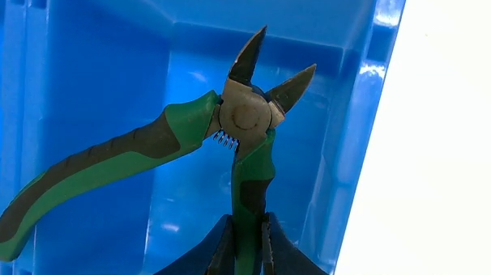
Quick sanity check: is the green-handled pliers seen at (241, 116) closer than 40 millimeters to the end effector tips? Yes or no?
no
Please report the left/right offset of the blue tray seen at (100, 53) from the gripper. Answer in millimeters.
left by 79 millimeters
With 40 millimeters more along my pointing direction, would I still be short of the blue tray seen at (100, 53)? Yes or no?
yes
